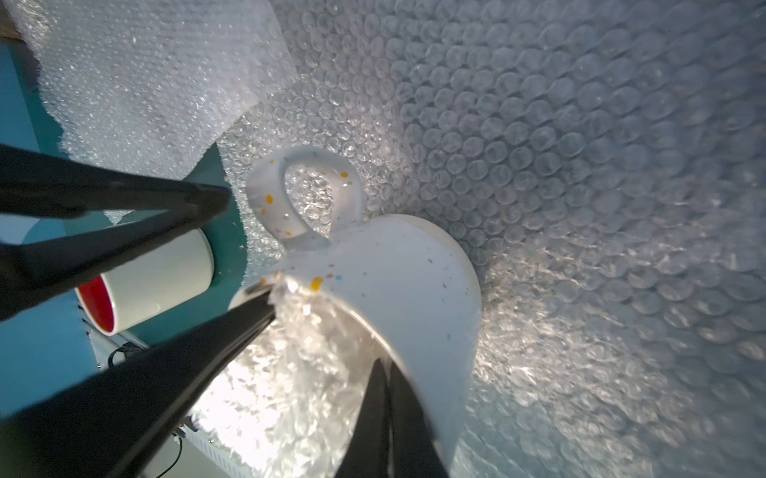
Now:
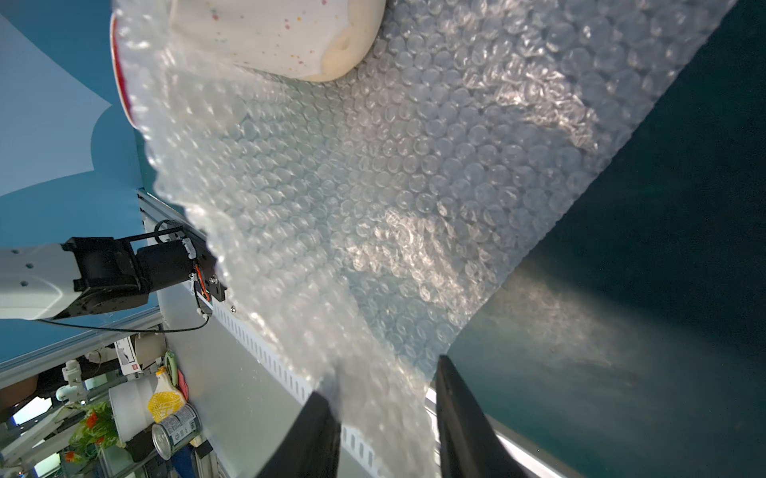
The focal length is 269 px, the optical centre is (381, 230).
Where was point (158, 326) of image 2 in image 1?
hidden
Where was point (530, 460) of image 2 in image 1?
out of view
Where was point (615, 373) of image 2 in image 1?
out of view
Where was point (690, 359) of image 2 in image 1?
out of view
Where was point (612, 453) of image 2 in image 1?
out of view
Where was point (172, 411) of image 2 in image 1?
out of view
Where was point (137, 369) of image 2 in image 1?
out of view
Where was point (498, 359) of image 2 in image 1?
out of view
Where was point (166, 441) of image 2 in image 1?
out of view
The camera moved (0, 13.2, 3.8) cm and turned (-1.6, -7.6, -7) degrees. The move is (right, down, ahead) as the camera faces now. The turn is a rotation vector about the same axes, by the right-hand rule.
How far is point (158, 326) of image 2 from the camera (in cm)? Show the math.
In image 1: hidden, so can't triangulate
Estimated depth ≈ 68.0 cm
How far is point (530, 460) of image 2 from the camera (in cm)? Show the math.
In image 1: out of view, so can't triangulate
Estimated depth ≈ 15.6 cm
